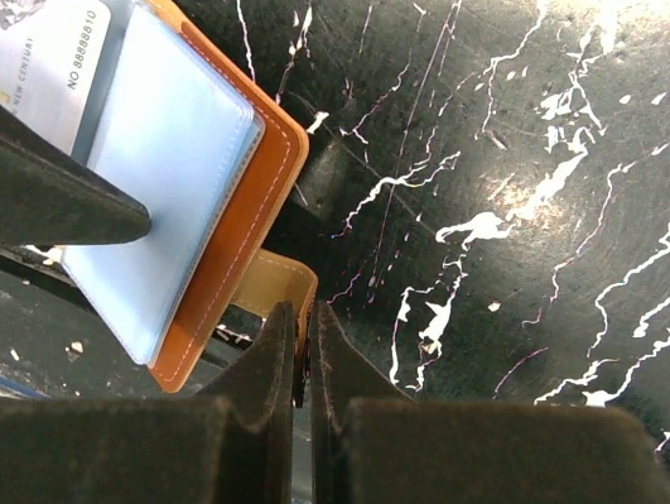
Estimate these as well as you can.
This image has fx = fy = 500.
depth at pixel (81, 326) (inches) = 8
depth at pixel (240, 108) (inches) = 5
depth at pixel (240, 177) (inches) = 5
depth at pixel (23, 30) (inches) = 6
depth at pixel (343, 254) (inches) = 7
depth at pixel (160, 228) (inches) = 6
